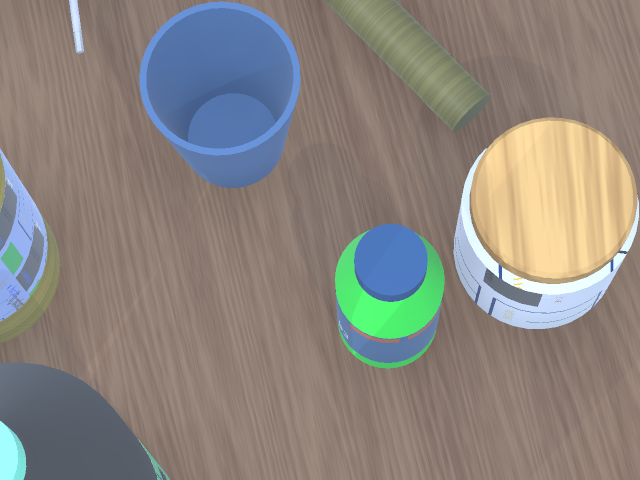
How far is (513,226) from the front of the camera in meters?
0.845

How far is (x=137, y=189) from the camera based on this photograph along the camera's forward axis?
3.150ft

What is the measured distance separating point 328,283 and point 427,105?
9.7cm

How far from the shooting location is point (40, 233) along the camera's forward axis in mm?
894

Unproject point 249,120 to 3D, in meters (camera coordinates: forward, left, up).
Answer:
(0.963, 0.034, 0.057)

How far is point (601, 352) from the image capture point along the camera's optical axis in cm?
93.7

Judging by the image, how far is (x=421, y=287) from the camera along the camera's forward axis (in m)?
0.837

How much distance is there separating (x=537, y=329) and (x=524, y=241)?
106 mm

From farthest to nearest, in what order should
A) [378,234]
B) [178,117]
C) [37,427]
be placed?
[178,117] → [378,234] → [37,427]

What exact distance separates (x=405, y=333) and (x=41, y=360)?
0.187 meters

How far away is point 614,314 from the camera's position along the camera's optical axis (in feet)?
3.088

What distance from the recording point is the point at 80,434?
0.673m

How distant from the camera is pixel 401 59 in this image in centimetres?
94.9

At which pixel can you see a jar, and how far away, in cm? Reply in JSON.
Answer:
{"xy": [545, 222], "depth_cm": 84.5}

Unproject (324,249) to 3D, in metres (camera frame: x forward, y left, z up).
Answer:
(0.951, -0.002, -0.004)

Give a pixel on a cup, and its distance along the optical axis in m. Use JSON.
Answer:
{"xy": [222, 90], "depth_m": 0.962}

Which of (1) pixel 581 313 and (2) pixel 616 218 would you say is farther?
(1) pixel 581 313

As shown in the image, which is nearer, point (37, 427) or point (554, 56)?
point (37, 427)

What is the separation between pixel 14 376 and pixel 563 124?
0.282 meters
